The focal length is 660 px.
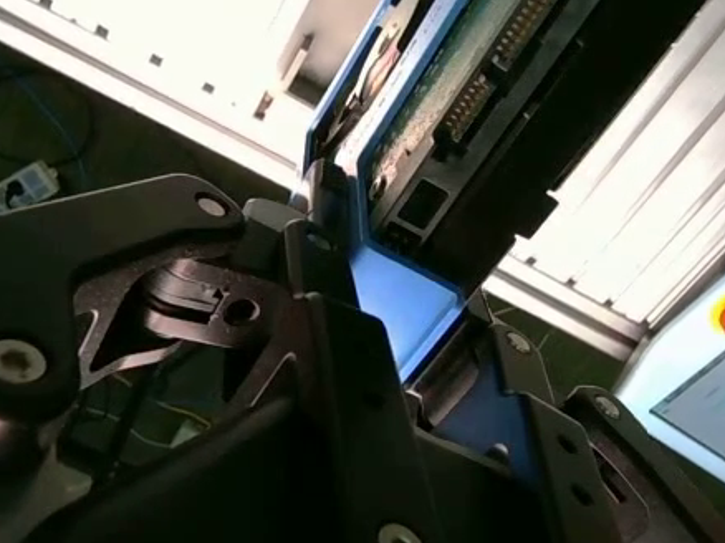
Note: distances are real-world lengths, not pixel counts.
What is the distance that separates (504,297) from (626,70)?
438 mm

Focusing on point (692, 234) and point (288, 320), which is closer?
point (288, 320)

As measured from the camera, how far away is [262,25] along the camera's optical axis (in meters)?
0.437

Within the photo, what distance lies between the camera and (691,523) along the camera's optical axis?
0.341ft

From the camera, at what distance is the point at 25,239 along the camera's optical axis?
0.081 meters

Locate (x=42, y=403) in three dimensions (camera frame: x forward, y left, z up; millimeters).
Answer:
(65, 33, -13)

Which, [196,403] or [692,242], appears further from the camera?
[196,403]

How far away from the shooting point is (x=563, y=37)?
0.114 m

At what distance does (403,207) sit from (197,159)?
4.257ft

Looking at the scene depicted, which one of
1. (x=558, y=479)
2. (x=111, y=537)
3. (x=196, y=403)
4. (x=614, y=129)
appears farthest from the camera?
(x=196, y=403)

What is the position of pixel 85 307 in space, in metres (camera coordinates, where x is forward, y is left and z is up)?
(0.087, 0.038, -0.005)

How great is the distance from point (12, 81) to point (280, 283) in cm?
139.6

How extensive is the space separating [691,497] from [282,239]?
82 mm

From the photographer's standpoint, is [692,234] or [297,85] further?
[692,234]

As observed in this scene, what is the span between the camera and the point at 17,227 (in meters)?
0.082

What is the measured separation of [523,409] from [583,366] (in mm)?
1670

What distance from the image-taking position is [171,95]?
1.507ft

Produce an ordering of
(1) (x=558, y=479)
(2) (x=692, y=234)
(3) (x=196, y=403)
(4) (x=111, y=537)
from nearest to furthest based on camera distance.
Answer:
(4) (x=111, y=537)
(1) (x=558, y=479)
(2) (x=692, y=234)
(3) (x=196, y=403)

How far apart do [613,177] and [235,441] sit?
1.554 feet

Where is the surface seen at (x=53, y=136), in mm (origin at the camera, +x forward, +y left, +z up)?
(1323, 640, 280)

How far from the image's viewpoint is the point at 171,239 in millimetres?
98

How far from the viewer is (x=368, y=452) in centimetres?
7.6

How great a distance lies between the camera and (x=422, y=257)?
0.135 metres
